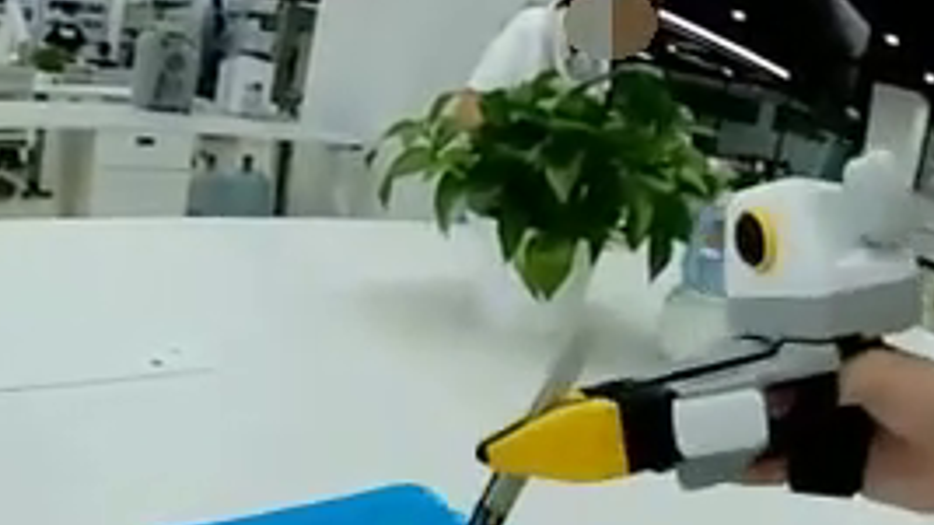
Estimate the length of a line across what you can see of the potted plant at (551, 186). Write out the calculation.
Actual span ~ 32.1 cm
Edge pixels: (433, 211), (701, 156)
Span in the image = sqrt((701 - 433)**2 + (211 - 156)**2) = 274 px
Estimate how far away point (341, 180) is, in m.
3.452
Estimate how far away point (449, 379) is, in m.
0.698
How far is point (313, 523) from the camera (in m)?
0.360
